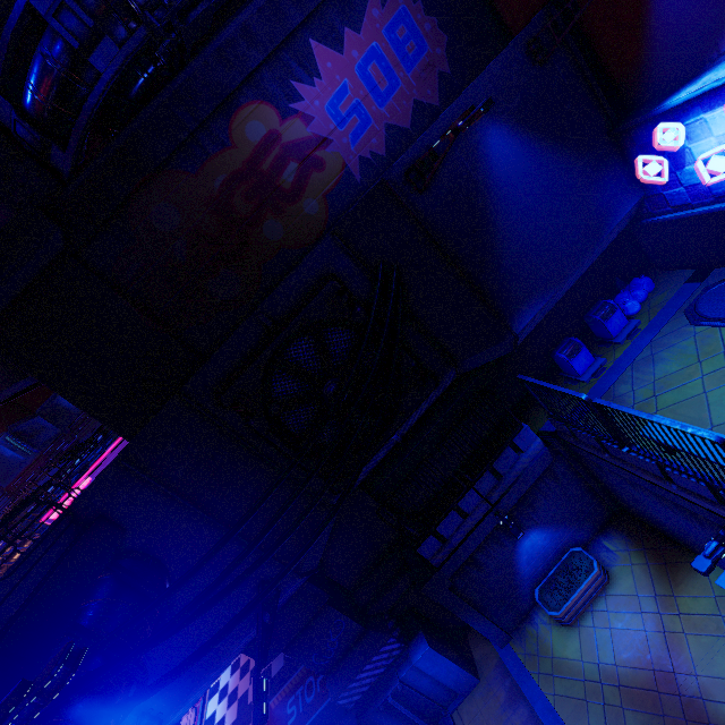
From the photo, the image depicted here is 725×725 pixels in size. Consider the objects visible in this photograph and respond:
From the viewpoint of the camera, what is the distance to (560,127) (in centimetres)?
924

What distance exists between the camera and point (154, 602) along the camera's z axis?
216 inches

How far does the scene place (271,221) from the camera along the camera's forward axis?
10.2m

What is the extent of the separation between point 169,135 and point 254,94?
245 centimetres

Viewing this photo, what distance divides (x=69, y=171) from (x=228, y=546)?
10558 mm

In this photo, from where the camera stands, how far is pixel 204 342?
33.8 feet

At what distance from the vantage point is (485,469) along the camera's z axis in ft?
36.4

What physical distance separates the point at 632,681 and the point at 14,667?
13398 mm

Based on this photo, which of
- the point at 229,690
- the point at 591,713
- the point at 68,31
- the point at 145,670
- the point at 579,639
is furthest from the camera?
the point at 229,690

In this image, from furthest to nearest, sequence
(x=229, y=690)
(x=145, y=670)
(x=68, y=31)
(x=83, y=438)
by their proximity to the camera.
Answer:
(x=83, y=438) > (x=229, y=690) > (x=68, y=31) > (x=145, y=670)

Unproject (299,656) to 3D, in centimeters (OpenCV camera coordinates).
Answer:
(-196, 917, 1130)

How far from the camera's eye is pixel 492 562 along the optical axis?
11.6 m

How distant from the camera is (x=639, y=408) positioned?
32.7ft

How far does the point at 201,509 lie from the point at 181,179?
836 cm

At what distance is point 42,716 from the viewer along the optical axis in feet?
14.6

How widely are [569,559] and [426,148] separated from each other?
13.1 meters

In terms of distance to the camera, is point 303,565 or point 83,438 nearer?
point 303,565

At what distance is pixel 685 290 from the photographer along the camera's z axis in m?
11.5

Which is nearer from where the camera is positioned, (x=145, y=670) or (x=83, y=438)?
(x=145, y=670)

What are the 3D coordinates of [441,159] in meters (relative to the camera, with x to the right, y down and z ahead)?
(1.54, -3.97, 7.07)

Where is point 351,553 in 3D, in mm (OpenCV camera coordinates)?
(-370, 6570, 12477)

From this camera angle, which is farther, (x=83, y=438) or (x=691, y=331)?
(x=83, y=438)

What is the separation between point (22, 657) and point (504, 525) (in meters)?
10.6
